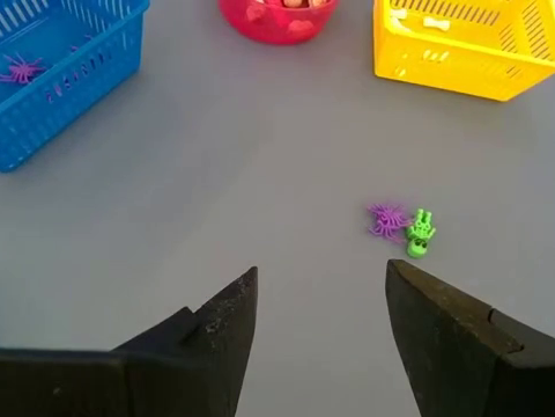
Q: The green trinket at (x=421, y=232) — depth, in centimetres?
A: 25.9 cm.
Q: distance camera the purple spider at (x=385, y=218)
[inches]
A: 10.3 in.
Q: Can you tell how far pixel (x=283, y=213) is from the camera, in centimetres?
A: 26.0 cm.
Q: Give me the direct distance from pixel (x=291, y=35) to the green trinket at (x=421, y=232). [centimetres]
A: 19.0 cm.
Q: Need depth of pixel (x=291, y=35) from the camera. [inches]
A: 12.3 in.
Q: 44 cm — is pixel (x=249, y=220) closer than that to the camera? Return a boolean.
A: True
